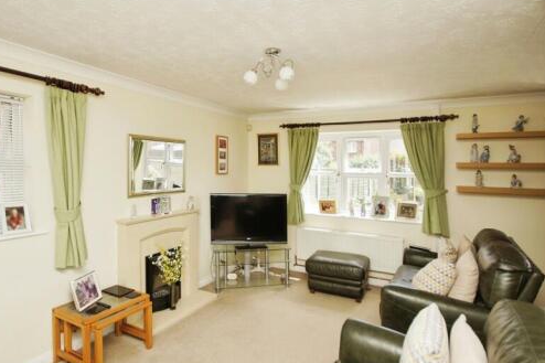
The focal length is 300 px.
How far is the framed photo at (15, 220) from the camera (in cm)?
224.6
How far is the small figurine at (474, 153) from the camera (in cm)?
345.1
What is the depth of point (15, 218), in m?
2.23
